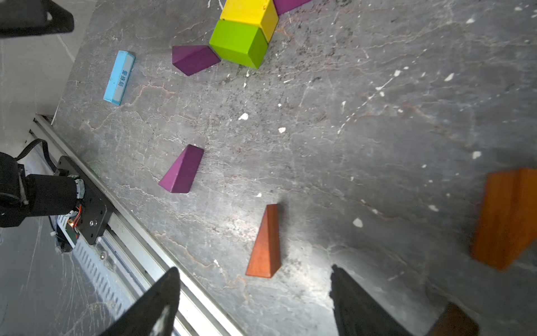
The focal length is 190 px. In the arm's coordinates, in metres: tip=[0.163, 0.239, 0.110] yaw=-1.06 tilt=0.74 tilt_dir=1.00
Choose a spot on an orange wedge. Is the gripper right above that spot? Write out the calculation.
Orange wedge: pixel (266, 241)
Spot straight below the gripper: (299, 240)
Gap right in the image ≈ -0.024 m
Gap up in the image ≈ 0.002 m
Image right, in the arm's axes = (cos(yaw), sin(yaw)) = (cos(-1.06), sin(-1.06)) = (0.489, -0.872)
Image up, in the arm's axes = (-sin(yaw), cos(yaw)) = (0.872, 0.489)
Move = gap right × image right + gap up × image up = -0.024 × (0.489, -0.872) + 0.002 × (0.872, 0.489) = (-0.010, 0.022) m
Target = tip + move = (0.163, 0.239) + (-0.010, 0.022) = (0.153, 0.261) m
Distance to move = √((-0.010)² + 0.022²) = 0.024 m
Lined up (within 0.02 m)? 0.024 ≥ 0.02, so no
